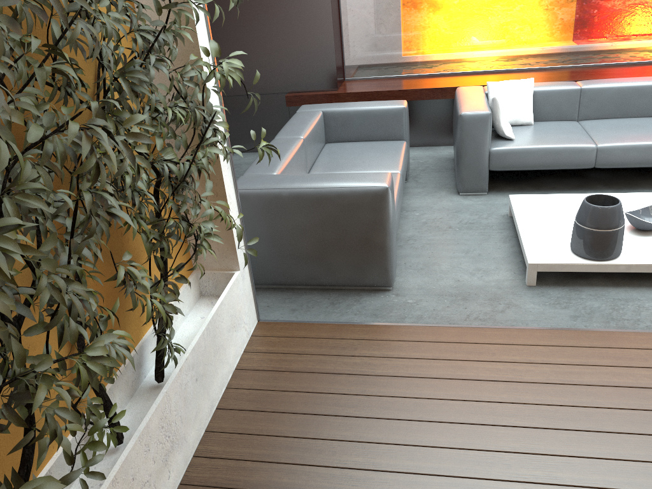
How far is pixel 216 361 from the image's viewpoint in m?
2.55

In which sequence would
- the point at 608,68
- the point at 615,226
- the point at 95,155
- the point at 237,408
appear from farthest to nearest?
the point at 608,68, the point at 615,226, the point at 237,408, the point at 95,155

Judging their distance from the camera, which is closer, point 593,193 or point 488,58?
point 593,193

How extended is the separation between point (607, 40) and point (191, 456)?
525 cm

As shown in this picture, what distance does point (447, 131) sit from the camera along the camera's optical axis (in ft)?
18.2

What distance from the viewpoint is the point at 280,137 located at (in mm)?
4037

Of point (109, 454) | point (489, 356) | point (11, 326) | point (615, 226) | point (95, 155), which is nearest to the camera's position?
point (95, 155)

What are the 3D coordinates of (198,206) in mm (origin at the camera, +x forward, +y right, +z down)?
(2240, -506, -150)

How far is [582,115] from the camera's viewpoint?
467 cm

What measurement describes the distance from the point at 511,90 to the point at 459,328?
8.22 ft

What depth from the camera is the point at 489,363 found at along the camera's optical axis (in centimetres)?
264

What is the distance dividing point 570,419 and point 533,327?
0.64 m

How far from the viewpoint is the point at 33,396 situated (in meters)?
1.20

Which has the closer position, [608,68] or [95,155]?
[95,155]

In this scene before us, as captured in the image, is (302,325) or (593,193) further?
(593,193)

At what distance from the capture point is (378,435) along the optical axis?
2.30 m

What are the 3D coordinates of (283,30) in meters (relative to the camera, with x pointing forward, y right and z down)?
(5.37, -0.41, -2.03)

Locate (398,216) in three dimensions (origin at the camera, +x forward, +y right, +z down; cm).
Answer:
(352, 45, -17)

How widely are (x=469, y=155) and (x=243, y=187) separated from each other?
1945mm

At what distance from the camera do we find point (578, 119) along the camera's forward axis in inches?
185

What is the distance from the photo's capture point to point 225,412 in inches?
98.7

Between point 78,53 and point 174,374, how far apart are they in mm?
1213

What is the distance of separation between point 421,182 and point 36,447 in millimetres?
3675
